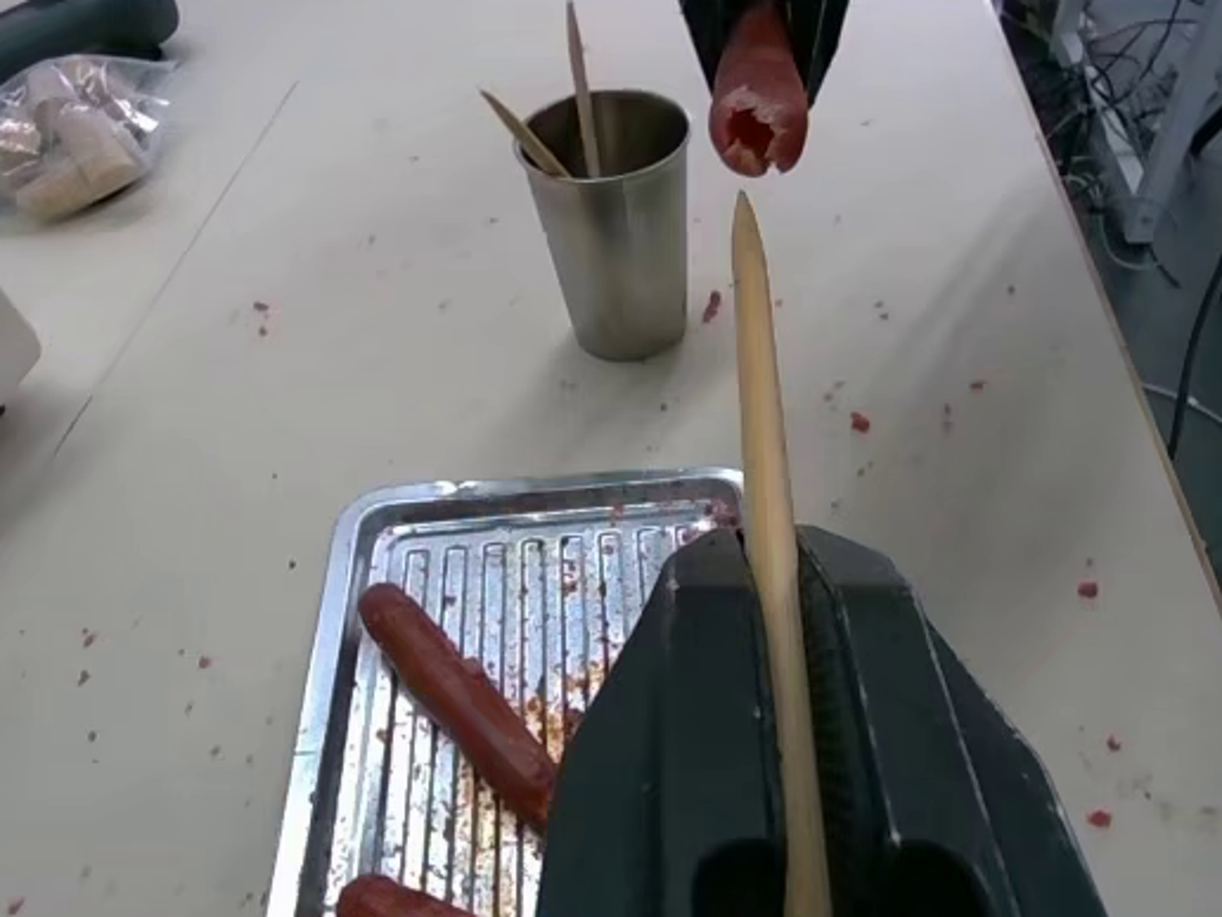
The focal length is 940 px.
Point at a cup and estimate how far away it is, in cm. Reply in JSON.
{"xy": [616, 226], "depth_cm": 30.8}
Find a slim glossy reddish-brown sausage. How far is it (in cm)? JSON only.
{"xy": [448, 685], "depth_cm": 25.1}
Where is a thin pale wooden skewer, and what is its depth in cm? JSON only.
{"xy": [590, 164], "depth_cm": 31.6}
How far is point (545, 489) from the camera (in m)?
0.302
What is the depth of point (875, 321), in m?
0.357
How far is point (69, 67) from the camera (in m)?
0.468
